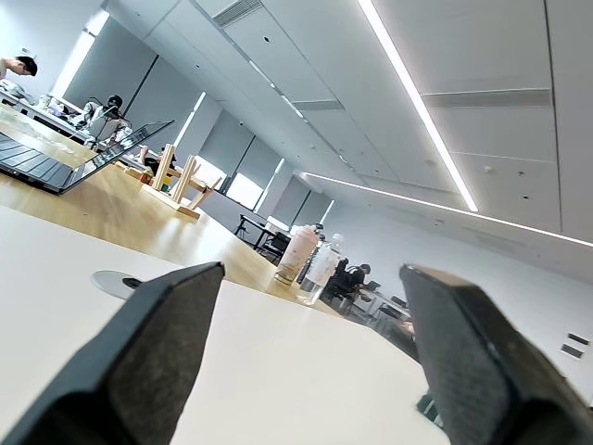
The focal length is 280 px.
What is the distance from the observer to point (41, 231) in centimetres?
28.4

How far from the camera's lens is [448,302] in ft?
0.21

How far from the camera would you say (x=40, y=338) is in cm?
16.8

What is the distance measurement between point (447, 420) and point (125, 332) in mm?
73

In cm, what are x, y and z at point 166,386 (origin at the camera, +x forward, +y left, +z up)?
(6.2, 3.0, -3.2)

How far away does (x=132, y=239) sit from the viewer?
0.41m

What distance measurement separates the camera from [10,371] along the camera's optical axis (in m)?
0.14

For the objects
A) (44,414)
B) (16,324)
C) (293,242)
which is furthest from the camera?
(293,242)

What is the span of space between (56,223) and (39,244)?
8.3 centimetres

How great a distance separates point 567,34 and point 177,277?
7.609 ft

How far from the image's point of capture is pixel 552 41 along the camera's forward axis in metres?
1.54

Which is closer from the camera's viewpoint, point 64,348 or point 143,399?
point 143,399

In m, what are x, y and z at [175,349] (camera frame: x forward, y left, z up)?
(0.066, 0.030, -0.025)

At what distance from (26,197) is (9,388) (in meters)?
0.31

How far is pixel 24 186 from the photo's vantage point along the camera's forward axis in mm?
371

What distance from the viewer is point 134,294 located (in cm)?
6.4

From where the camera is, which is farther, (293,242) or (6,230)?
(293,242)

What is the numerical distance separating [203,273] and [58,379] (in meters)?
0.04

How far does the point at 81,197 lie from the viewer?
0.47 m

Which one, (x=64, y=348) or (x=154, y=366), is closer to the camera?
(x=154, y=366)

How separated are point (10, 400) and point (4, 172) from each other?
1.398 ft

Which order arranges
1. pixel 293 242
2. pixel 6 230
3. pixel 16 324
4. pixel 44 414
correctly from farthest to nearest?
pixel 293 242 > pixel 6 230 > pixel 16 324 > pixel 44 414

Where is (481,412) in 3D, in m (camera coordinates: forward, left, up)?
(0.054, -0.034, -0.033)
